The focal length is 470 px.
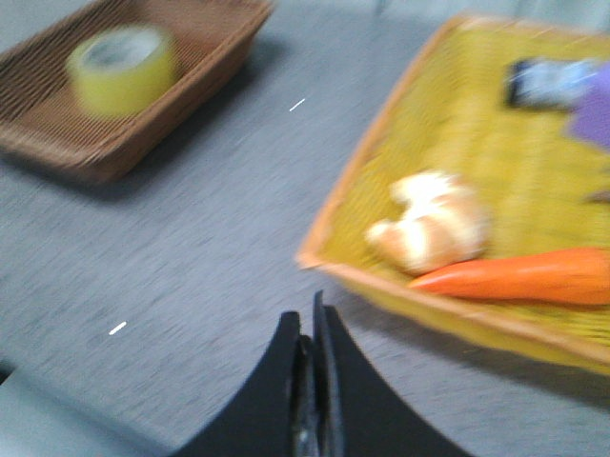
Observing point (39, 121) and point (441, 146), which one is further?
point (39, 121)

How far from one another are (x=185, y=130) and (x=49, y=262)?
21.0 centimetres

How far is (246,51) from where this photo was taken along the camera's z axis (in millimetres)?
605

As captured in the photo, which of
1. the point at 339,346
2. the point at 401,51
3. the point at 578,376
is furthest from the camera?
the point at 401,51

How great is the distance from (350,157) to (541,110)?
218 mm

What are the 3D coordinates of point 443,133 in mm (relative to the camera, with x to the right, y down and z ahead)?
(152, -90, 506)

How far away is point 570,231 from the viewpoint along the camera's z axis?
0.402 m

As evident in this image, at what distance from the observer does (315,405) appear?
99 millimetres

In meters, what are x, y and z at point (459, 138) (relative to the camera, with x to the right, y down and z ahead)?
(0.167, -0.084, 0.499)

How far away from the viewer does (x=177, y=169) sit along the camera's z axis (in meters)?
0.499

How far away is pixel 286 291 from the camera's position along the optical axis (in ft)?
1.262

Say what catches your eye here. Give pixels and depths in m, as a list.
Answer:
- tape (122, 67): 0.535 m
- carrot (519, 276): 0.334 m

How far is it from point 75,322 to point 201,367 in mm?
113

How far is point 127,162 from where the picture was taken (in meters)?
0.464

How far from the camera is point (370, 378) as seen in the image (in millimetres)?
81

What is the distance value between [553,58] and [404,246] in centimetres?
32.2

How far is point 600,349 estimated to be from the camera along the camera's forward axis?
263 mm

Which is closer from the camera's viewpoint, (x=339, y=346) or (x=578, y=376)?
(x=339, y=346)
